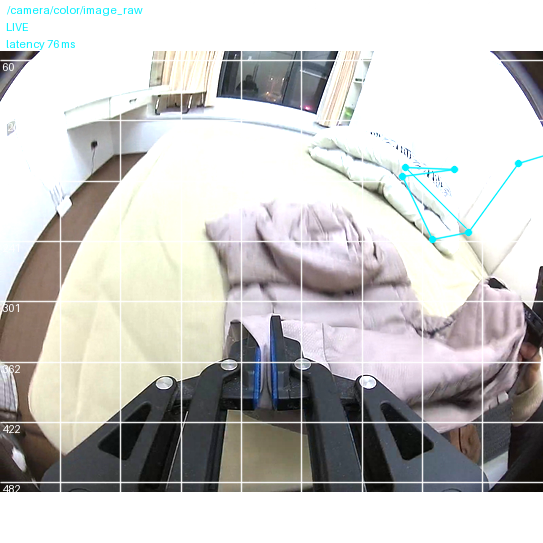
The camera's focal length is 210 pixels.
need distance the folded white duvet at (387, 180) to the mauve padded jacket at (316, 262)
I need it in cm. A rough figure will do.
roughly 81 cm
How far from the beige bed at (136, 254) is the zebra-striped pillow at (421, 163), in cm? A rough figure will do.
roughly 131 cm
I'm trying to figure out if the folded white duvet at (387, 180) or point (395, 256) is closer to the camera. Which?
point (395, 256)
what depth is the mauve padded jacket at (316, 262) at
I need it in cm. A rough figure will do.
roughly 37 cm
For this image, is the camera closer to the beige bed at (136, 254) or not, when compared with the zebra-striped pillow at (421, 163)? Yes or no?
yes
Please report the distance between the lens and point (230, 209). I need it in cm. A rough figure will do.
roughly 56 cm
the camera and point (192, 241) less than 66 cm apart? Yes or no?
yes
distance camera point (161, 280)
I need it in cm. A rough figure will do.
roughly 36 cm
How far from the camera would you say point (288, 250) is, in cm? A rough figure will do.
roughly 38 cm
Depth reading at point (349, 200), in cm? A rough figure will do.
roughly 80 cm
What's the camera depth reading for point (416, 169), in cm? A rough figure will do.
roughly 75 cm
